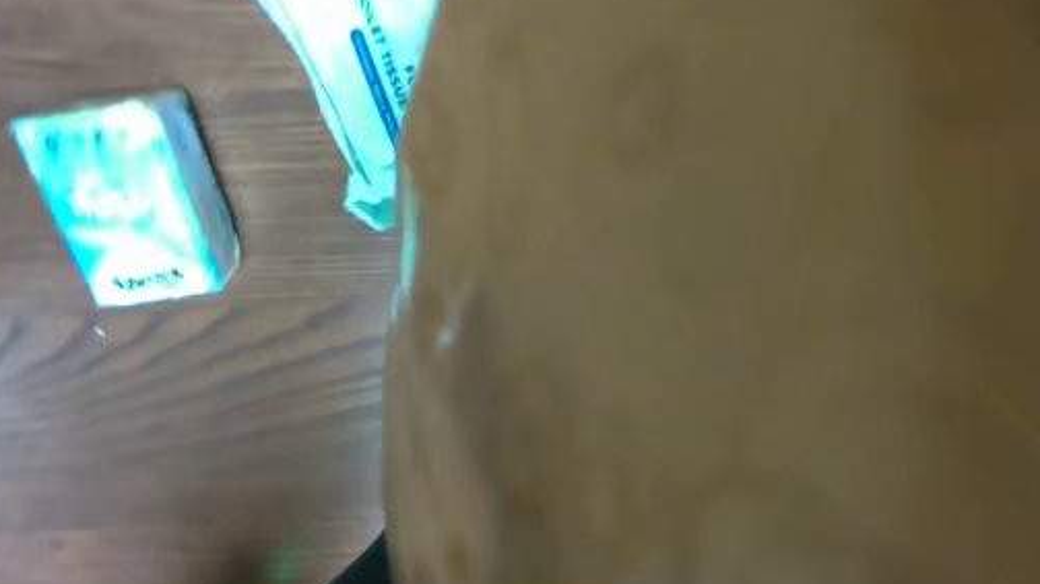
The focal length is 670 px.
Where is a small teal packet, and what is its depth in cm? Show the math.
Location: (114, 151)
Edges: (95, 104), (168, 297)
Size in the image = sqrt((168 - 95)**2 + (297 - 104)**2) = 206 px
Physical size ~ 7.2 cm
Depth = focal length * physical size / size in the image = 670 * 7.2 / 206 = 23.4 cm
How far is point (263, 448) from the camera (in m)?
0.316
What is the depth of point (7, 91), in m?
0.246
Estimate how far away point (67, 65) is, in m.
0.243
